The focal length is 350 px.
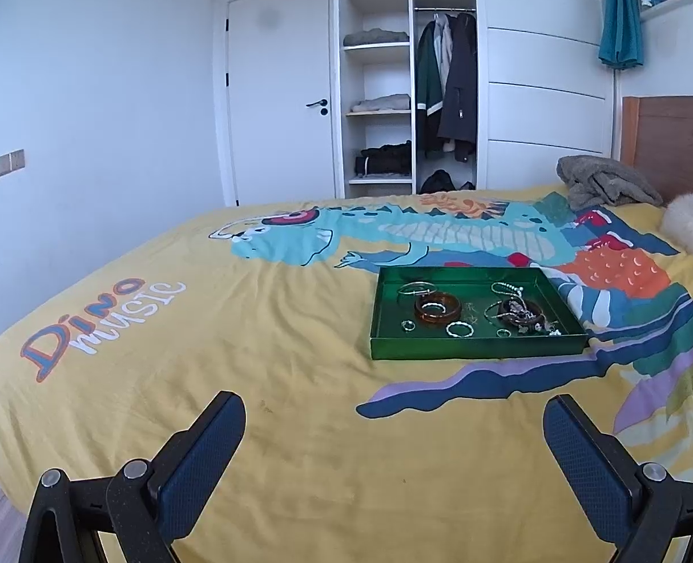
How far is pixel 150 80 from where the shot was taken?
1.72 meters

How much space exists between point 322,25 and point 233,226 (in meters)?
1.78

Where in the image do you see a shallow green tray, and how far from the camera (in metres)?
[473,349], 0.429 metres

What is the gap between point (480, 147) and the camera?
1564 millimetres

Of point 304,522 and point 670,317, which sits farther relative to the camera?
point 670,317

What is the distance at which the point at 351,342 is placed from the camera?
48.9cm

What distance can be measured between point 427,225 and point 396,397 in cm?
63.3

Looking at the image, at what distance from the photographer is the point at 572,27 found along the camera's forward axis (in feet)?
3.72

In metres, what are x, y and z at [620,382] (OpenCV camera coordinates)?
(0.334, 0.126, 0.325)

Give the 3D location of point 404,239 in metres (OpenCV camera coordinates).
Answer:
(0.139, -0.102, 0.840)

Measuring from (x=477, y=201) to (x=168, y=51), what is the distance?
87.01 inches

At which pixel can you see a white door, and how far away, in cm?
(278, 90), 223.7 cm

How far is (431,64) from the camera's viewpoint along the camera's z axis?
1.55 metres

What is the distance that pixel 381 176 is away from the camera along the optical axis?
1.89m

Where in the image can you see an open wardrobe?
(409, 60)

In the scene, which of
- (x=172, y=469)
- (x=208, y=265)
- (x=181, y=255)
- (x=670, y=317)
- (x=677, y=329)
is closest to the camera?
(x=172, y=469)

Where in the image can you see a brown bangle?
(436, 308)

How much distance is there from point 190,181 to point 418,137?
5.279 feet

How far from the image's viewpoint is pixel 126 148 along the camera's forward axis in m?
1.67

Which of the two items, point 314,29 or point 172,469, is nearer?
point 172,469

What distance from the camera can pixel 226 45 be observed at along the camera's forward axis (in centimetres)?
215.9
